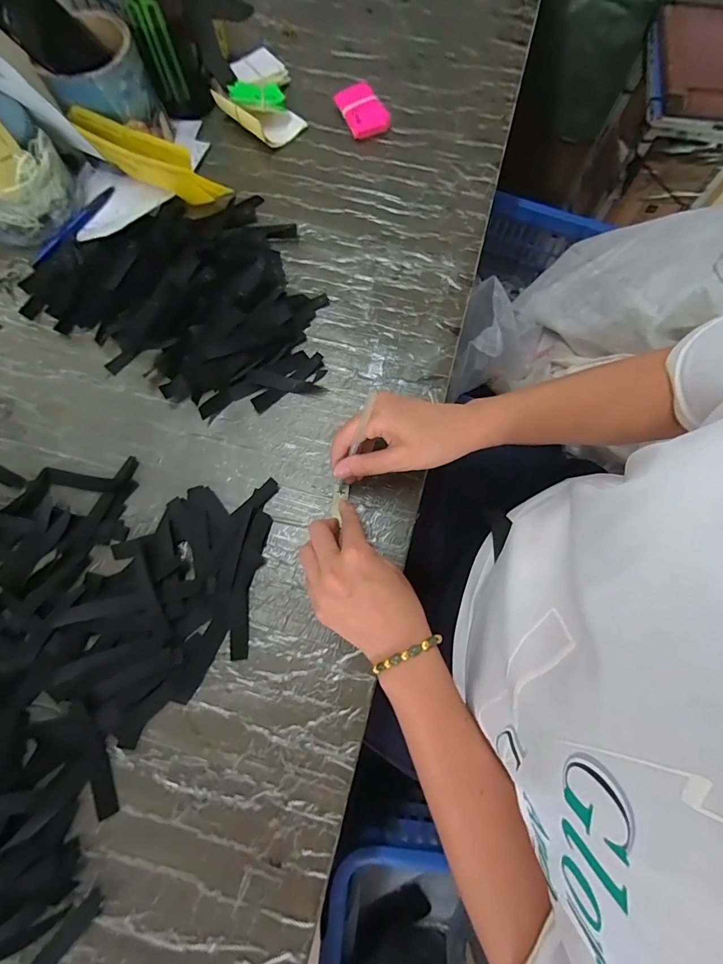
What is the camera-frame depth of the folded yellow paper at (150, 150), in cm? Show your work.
Opposite edges: (68, 117), (233, 193)
Actual size parallel to the image plane ≈ 20.9 cm
Size in pixels = sqrt((233 - 68)^2 + (193 - 117)^2) = 182 px
Focal length ≈ 420 px
Depth = focal length * actual size / size in pixels = 420 * 20.9 / 182 = 48.2 cm
